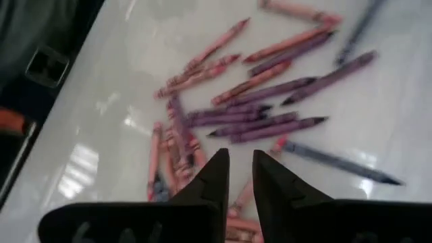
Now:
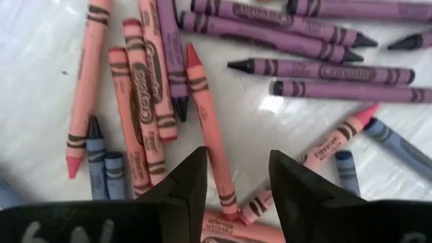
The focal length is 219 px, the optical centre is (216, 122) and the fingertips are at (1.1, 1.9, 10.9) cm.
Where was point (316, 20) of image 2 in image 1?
[239, 105]
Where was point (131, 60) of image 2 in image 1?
[169, 144]
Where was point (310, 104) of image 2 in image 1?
[248, 143]
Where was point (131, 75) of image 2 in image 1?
[169, 150]
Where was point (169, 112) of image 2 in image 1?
[185, 162]
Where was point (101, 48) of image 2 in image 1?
[158, 143]
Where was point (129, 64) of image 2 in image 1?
[168, 146]
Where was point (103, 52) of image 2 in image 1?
[159, 145]
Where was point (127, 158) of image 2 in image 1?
[170, 189]
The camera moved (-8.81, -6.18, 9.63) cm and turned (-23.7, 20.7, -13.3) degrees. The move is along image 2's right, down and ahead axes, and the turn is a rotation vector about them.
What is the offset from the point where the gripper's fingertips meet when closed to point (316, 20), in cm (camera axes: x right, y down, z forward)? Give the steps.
In image 1: (239, 105)
Lens distortion: small
Corrected for the turn = (239, 105) rotated by (23.7, -20.7, 13.3) degrees = (172, 0)
Parallax in x = 172 - 316 = -144 px
Pixels from centre = 172 - 216 = -44 px
Depth = (focal length * move right - pixels from centre * move ahead) / parallax = (219 * (-8.81) - (-44) * 9.63) / (-144) = (-1929.39 - (-423.72)) / (-144) = -1505.67 / (-144) = 10.5 cm
Right of the camera = (x - centre x) * depth / focal length = (316 - 216) * 10.5 / 219 = 4.8 cm
Down from the camera = (y - centre y) * depth / focal length = (20 - 122) * 10.5 / 219 = -4.9 cm
From the fingertips = (right, down, depth) - fingertips = (4.8, -4.9, 10.5) - (1.1, 1.9, 10.9) = (3.7, -6.8, -0.4) cm
Between the fingers? no
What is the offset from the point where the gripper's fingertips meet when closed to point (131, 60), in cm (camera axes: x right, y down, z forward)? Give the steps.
In image 1: (169, 144)
Lens distortion: small
Corrected for the turn = (169, 144) rotated by (23.7, -20.7, 13.3) degrees = (75, 21)
Parallax in x = 75 - 131 = -56 px
Pixels from centre = 75 - 216 = -141 px
Depth = (focal length * move right - pixels from centre * move ahead) / parallax = (219 * (-8.81) - (-141) * 9.63) / (-56) = (-1929.39 - (-1357.83)) / (-56) = -571.56 / (-56) = 10.2 cm
Right of the camera = (x - centre x) * depth / focal length = (131 - 216) * 10.2 / 219 = -4.0 cm
Down from the camera = (y - centre y) * depth / focal length = (60 - 122) * 10.2 / 219 = -2.9 cm
From the fingertips = (right, down, depth) - fingertips = (-4.0, -2.9, 10.2) - (1.1, 1.9, 10.9) = (-5.1, -4.8, -0.7) cm
Between the fingers? no
